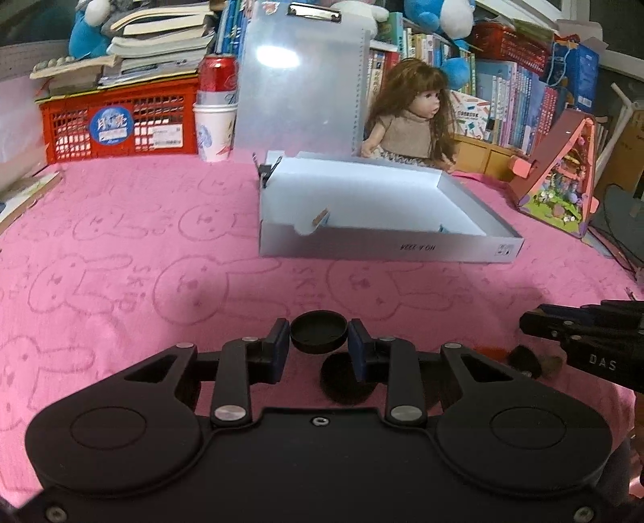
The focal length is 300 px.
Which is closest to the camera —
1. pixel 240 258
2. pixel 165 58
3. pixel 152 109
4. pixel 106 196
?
pixel 240 258

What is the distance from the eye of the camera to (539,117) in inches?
23.19

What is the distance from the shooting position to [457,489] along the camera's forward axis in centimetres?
3.6

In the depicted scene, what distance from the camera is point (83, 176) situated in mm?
370

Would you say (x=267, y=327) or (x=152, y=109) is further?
(x=152, y=109)

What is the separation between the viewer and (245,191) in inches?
14.65

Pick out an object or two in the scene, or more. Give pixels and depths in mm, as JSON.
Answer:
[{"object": "red crate", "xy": [120, 120], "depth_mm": 432}, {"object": "black round cap", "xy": [318, 332], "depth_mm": 151}, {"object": "open white box", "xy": [387, 241], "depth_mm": 265}]

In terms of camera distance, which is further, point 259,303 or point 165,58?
point 165,58

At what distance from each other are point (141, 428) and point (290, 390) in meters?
0.12

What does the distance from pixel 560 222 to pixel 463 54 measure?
0.43 m

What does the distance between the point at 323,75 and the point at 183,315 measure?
1.484 ft

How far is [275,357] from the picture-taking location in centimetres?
10.1

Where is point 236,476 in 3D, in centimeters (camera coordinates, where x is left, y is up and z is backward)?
(1.5, -4.0, -4.1)

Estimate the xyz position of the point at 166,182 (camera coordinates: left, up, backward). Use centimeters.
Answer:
(21.5, 9.9, -37.2)

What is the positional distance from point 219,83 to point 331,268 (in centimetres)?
34.0

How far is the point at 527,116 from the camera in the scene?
592mm

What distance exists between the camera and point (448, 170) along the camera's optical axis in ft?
1.54

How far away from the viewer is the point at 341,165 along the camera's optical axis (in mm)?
444
